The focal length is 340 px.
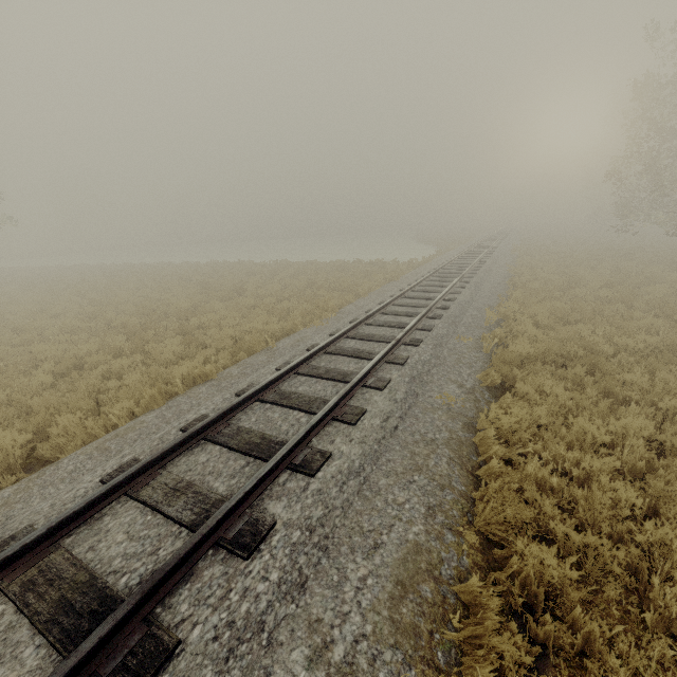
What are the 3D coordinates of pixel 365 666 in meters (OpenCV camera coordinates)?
(0.21, 2.52, 2.60)

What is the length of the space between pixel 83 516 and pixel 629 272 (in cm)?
2254

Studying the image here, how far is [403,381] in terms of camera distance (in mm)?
6688

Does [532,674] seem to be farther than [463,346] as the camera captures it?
No

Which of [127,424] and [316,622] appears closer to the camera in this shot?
[316,622]

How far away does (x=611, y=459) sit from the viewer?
4.57 m

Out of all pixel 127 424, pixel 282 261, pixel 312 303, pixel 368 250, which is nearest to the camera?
pixel 127 424

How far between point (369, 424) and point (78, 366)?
29.3 ft

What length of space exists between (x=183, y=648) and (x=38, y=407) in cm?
633

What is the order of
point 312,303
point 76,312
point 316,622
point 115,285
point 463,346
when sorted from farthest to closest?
point 115,285 → point 76,312 → point 312,303 → point 463,346 → point 316,622

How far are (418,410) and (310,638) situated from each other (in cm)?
372

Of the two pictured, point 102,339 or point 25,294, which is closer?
point 102,339

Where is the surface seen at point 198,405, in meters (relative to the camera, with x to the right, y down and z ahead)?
(-2.68, 1.28, 6.46)

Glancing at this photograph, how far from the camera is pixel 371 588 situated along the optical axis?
3121mm

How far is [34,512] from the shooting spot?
4.01 meters

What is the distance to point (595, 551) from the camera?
3572 millimetres

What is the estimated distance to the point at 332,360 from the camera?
7.82 m

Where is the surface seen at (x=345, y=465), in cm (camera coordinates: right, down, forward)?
(9, 169, 450)

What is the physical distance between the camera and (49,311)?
49.6 ft

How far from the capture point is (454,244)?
34.5 m
